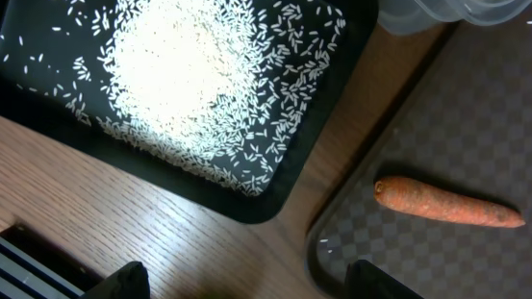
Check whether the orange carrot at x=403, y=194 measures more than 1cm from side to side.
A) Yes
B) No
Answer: A) Yes
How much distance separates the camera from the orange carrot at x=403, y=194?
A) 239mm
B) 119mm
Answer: A) 239mm
